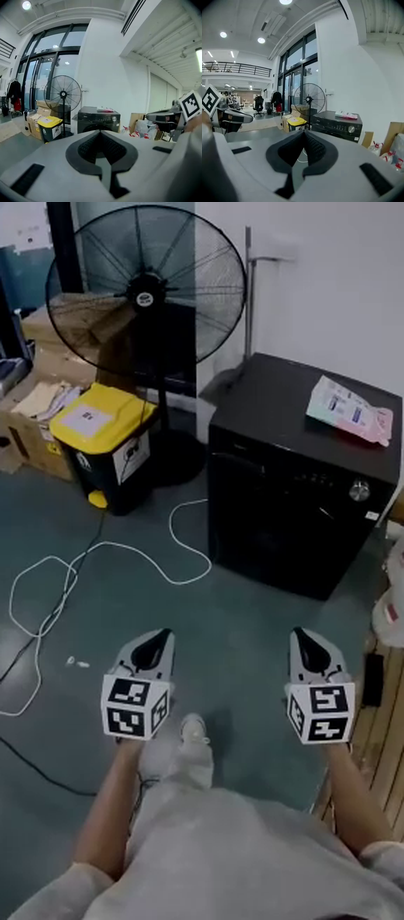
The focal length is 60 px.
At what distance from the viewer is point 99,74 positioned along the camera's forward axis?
4.921 ft

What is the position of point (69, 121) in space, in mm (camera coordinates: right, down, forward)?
(-1044, 689, 1814)

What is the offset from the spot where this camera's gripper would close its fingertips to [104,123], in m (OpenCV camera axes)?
(0.041, 0.256, 0.670)

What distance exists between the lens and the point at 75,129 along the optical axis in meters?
1.380

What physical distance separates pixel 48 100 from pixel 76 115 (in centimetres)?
97.9

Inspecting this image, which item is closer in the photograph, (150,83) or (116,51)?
(116,51)

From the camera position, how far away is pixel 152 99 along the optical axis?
183.9cm

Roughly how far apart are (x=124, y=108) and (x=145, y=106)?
2.673ft

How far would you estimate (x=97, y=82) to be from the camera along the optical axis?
4.930 ft

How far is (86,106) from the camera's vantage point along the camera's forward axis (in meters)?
1.494

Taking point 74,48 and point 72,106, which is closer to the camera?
point 72,106

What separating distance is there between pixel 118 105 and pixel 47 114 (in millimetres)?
1892

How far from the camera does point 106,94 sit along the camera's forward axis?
1.549 meters

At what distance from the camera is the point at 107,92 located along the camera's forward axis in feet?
5.087

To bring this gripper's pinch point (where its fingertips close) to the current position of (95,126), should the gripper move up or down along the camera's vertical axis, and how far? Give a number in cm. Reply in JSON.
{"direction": "down", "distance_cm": 29.4}

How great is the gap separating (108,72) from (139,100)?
1265 millimetres

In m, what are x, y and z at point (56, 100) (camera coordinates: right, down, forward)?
(-1.222, -0.017, 1.411)

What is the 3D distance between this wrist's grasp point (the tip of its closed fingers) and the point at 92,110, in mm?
846

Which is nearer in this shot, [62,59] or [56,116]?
[56,116]

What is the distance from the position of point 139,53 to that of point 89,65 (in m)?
1.754

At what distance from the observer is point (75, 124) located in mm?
1358

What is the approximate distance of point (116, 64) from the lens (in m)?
1.549

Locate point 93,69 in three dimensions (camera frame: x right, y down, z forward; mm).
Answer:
(-202, -839, 1472)

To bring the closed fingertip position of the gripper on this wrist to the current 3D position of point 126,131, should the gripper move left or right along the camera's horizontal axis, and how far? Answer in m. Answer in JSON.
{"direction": "right", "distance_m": 0.599}

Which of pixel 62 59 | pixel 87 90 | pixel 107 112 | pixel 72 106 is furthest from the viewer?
pixel 62 59

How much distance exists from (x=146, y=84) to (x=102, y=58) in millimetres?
1681

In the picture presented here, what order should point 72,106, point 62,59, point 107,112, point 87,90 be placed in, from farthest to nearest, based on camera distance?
point 62,59 > point 87,90 > point 72,106 > point 107,112
